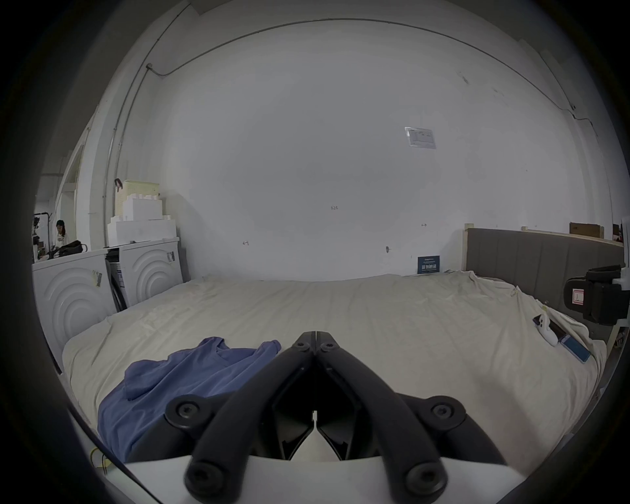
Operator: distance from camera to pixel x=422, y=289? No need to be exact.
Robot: Close to 33 inches.
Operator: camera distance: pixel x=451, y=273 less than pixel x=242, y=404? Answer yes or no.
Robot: No
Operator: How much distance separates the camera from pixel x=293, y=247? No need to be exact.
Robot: Estimated at 49 inches.
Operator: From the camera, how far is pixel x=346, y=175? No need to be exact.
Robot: I'd say 44 inches.
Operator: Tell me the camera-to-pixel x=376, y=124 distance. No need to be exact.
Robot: Looks like 41 inches.
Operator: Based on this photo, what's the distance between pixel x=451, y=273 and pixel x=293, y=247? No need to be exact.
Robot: 42 inches or so.
